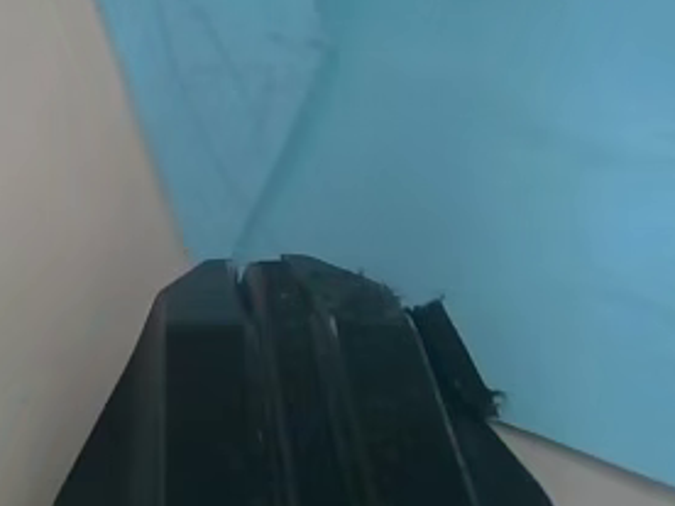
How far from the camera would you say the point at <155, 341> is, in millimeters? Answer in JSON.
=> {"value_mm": 70}
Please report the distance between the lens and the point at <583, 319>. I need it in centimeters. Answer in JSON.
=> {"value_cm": 9.6}
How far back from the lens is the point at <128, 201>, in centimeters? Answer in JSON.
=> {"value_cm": 10.1}
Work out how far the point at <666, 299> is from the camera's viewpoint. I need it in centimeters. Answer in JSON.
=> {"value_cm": 9.7}
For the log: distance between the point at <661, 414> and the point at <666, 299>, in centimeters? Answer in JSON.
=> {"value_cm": 1.1}
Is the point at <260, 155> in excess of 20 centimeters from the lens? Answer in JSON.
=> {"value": false}
